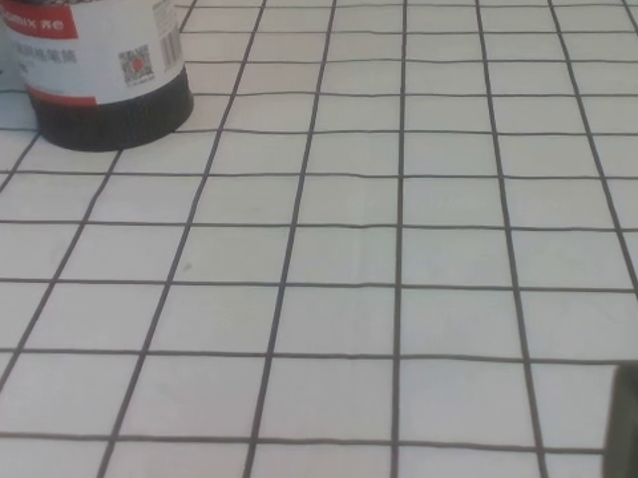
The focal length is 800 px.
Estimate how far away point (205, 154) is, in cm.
40.8
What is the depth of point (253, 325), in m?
0.316
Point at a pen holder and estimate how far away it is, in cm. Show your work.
Position in the image: (97, 52)
Endpoints: (13, 51), (177, 18)
Apparent span = sqrt((177 - 13)^2 + (51 - 18)^2) = 167 px
Real span: about 7.9 cm
Distance = focal length * real span / apparent span = 800 * 7.9 / 167 = 37.8 cm
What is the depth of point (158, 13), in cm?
39.0
